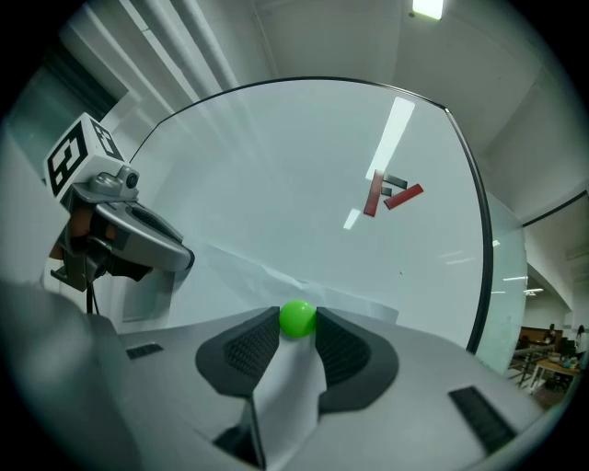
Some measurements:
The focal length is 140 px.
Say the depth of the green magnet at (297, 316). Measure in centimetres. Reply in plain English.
The green magnet at (297, 316) appears at a camera distance of 11 centimetres.
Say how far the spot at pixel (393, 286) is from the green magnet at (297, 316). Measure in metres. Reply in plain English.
A string stretched from the spot at pixel (393, 286) to the green magnet at (297, 316) would measure 0.08 metres.
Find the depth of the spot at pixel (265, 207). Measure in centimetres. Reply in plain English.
The spot at pixel (265, 207) lies at roughly 14 centimetres from the camera.
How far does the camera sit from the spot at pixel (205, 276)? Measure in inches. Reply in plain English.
The distance from the camera to the spot at pixel (205, 276) is 5 inches.
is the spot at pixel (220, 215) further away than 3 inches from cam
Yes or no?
Yes
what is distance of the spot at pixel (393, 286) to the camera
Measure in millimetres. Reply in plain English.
The z-distance from the camera to the spot at pixel (393, 286) is 95 millimetres.
